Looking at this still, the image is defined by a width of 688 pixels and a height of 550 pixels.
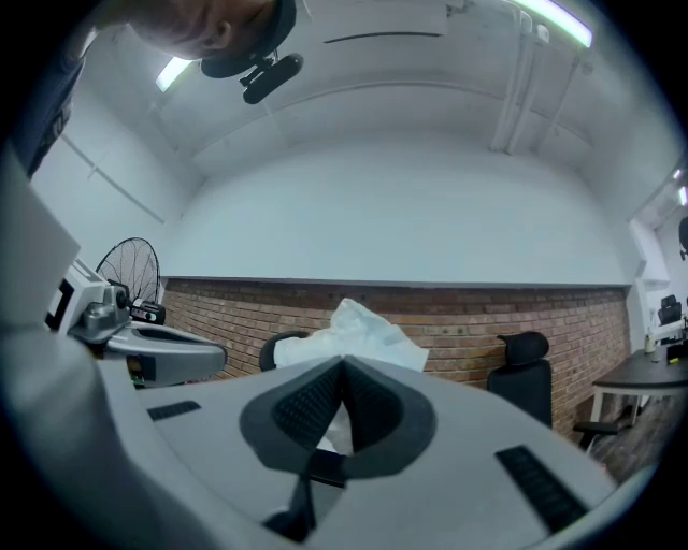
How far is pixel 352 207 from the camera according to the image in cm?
102.1

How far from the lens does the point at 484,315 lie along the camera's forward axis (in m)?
0.74

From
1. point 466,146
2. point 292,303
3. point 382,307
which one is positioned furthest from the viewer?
point 466,146

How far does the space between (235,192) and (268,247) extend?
104.5 centimetres

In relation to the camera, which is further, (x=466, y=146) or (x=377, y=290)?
(x=466, y=146)

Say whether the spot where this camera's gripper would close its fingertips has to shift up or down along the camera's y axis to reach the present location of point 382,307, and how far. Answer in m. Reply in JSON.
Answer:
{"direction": "down", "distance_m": 0.125}

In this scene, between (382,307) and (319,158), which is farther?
(319,158)

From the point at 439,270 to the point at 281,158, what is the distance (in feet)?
6.25

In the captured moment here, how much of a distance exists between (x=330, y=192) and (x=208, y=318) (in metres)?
1.42

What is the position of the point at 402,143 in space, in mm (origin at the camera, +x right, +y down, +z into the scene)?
(543, -1247, 1226)

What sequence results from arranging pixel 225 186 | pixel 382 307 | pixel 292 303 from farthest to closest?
pixel 225 186, pixel 292 303, pixel 382 307

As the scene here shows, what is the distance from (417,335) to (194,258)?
6.415 feet

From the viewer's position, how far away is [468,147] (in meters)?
1.09

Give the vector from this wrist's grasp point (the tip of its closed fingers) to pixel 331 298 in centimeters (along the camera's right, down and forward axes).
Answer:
(-7.1, 8.0, 85.0)

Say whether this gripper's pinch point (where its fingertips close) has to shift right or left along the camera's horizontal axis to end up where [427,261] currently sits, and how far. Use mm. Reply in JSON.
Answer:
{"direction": "right", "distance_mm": 439}

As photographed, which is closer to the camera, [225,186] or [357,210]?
[357,210]

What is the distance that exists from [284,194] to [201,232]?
1.04 meters

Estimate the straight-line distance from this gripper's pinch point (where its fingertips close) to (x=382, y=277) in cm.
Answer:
73.3

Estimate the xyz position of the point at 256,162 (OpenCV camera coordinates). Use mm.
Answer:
(-1099, -1409, 1628)

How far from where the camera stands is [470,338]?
715 mm

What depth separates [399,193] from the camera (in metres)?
1.00

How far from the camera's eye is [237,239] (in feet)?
3.78

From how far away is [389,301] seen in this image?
882 mm

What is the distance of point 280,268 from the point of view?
3.136ft

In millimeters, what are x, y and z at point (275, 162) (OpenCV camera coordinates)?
(-761, -1250, 1496)

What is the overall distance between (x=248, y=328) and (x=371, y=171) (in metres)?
1.47

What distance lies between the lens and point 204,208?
1536 millimetres
